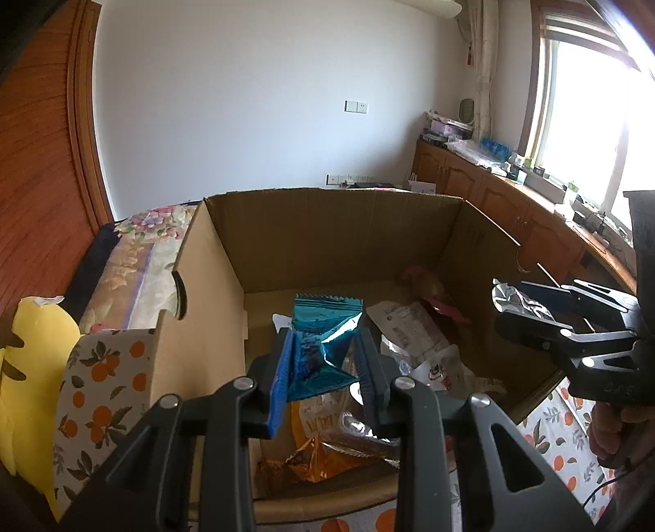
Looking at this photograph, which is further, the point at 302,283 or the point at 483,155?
the point at 483,155

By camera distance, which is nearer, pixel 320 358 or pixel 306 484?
pixel 320 358

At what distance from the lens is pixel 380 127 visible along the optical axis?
1.703 meters

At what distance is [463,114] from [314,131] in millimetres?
1328

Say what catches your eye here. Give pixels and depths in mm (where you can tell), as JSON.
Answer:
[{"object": "yellow cushion", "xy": [33, 368]}, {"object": "teal packet", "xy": [324, 336], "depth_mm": 118}, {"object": "wooden cabinets", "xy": [504, 205], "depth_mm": 1173}, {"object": "cardboard box", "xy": [336, 229], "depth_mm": 263}, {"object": "orange packet", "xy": [315, 446], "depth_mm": 138}]

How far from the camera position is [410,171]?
2.013m

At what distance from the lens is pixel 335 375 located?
0.354ft

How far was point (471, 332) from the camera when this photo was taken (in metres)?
0.266

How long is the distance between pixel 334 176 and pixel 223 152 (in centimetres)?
87.3

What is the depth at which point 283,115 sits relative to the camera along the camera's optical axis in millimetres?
1483

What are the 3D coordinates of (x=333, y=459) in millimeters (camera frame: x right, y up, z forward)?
(5, -131, 139)

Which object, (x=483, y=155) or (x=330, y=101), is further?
(x=330, y=101)

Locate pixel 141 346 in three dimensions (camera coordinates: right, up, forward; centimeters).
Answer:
(-20.0, -8.1, 21.0)

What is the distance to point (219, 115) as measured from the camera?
1.349m

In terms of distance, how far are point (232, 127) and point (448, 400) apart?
1.843 metres

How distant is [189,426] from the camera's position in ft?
0.197

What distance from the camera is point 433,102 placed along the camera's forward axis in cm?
162.2

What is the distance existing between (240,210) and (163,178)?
5.907 feet
